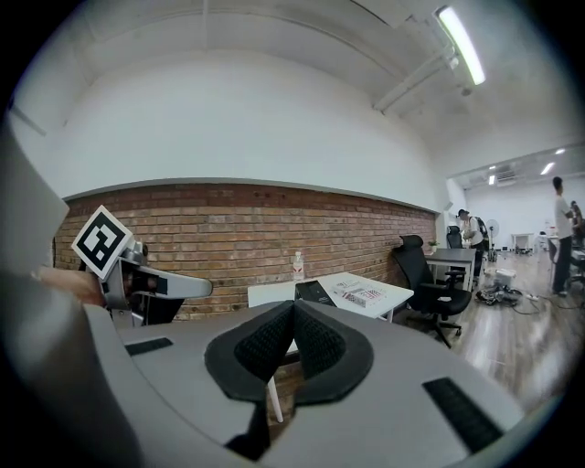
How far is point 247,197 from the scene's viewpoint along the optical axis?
90.9 centimetres

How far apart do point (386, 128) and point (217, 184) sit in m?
2.118

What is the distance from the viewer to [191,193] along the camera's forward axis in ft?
2.568

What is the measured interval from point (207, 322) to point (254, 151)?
3.170 feet

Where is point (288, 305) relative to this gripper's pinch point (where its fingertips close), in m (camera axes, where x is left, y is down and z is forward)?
(-0.003, 0.003, -0.007)

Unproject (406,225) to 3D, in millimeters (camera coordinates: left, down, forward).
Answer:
(-1514, -107, 1570)

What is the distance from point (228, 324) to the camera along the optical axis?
6.6cm

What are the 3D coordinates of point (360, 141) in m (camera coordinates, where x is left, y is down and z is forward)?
(-0.661, -0.917, 1.152)

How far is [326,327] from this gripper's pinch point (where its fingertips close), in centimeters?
4.5

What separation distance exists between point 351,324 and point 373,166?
151.4 centimetres

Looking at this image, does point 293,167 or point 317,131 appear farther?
point 317,131

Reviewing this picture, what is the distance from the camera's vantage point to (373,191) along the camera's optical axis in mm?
1146

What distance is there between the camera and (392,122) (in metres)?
1.483

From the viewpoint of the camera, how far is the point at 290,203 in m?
1.015

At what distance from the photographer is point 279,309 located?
0.094 meters

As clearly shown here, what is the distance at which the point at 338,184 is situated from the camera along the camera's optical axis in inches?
39.76

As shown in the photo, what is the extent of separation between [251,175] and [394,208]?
1644 mm

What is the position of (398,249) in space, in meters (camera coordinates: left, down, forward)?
(-1.196, 0.183, 1.370)

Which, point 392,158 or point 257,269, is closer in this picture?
point 257,269

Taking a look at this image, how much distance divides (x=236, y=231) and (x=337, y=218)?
81.6 centimetres

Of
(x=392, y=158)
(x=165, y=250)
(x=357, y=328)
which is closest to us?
(x=357, y=328)

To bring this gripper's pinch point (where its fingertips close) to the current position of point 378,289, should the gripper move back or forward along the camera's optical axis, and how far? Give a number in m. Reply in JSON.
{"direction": "forward", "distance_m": 0.526}

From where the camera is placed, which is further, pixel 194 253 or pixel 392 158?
pixel 392 158

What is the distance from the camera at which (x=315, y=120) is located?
38.94 inches

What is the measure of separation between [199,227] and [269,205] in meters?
0.492

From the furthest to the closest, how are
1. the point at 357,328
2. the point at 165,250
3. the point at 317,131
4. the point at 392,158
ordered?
the point at 392,158 → the point at 317,131 → the point at 165,250 → the point at 357,328

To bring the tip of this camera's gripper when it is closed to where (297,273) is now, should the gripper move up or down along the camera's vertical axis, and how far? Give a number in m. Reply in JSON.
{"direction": "down", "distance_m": 0.197}
